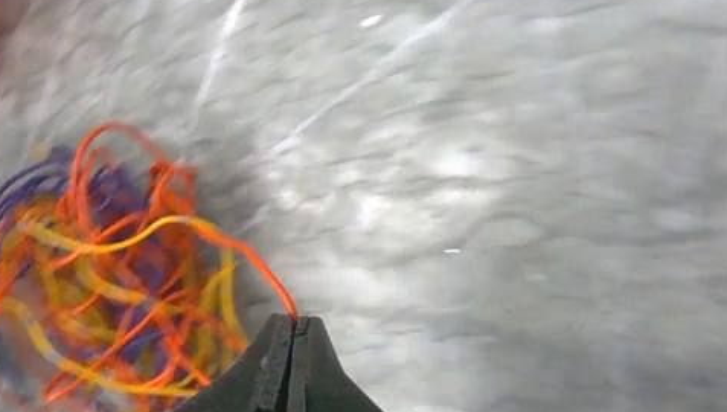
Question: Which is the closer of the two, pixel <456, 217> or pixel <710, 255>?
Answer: pixel <710, 255>

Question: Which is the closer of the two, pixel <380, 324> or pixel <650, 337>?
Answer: pixel <650, 337>

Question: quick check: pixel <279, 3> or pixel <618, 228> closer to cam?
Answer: pixel <618, 228>

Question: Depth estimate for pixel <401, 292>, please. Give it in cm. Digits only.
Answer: 19.4

